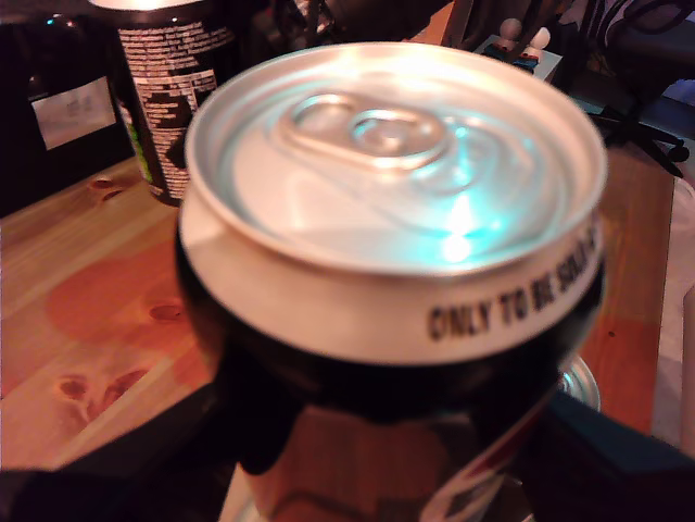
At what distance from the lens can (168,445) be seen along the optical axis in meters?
0.09

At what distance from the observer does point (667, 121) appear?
8.576 feet

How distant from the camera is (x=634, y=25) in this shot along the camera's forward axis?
1.92 meters

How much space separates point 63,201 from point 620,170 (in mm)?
558

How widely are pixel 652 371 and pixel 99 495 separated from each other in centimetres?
37.0

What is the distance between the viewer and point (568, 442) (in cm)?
9.1

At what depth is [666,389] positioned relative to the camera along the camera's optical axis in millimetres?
350

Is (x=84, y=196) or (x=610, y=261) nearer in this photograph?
(x=84, y=196)

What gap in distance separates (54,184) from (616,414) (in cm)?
42.7

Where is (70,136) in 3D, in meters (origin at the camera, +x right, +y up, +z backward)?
(-0.213, 0.097, -0.369)

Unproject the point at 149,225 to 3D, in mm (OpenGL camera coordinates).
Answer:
(-154, 31, -370)

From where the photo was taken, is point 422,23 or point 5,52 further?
point 5,52

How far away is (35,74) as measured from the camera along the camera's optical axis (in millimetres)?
329

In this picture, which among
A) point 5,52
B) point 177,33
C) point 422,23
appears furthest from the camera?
point 5,52

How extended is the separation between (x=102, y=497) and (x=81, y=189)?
1.228 ft

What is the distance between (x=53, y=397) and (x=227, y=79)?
0.19 metres

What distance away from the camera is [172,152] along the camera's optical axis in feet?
0.77

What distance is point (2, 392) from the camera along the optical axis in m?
0.26

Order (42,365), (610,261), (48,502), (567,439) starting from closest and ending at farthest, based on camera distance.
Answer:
(48,502) → (567,439) → (42,365) → (610,261)

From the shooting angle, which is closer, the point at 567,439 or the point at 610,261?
the point at 567,439

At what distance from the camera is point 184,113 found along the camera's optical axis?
22.3cm

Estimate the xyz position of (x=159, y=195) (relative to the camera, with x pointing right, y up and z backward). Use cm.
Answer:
(-10.2, 3.7, -25.6)

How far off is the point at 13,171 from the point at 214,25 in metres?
0.23
